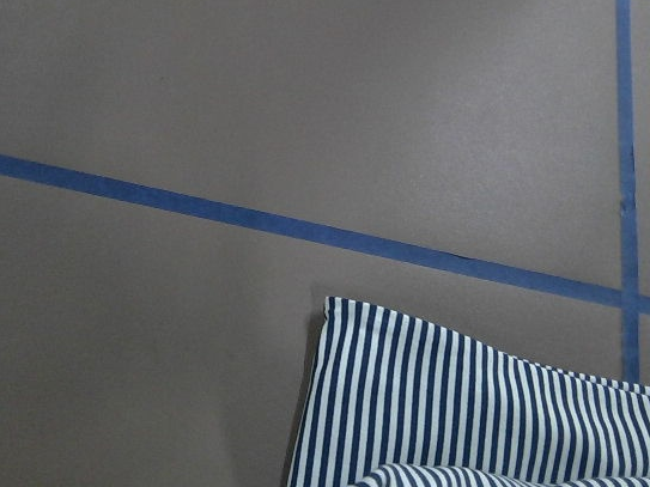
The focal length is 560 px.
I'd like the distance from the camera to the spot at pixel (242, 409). about 249 millimetres
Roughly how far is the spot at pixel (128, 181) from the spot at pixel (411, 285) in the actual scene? about 148 millimetres
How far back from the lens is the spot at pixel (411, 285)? about 278 millimetres
